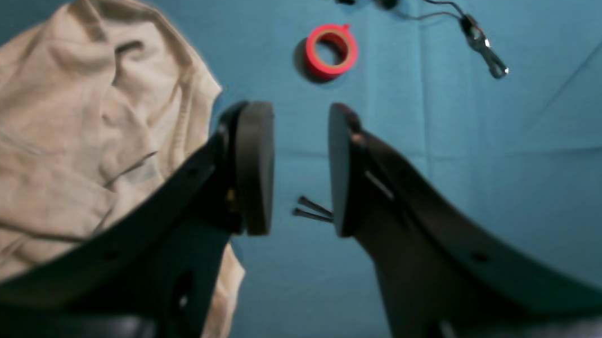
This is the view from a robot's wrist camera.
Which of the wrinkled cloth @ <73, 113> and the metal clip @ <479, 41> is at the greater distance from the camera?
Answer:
the metal clip
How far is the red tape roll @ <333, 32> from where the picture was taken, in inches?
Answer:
10.1 inches
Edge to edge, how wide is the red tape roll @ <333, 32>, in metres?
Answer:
0.045 metres
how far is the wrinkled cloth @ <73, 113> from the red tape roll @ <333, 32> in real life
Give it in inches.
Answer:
7.8 inches
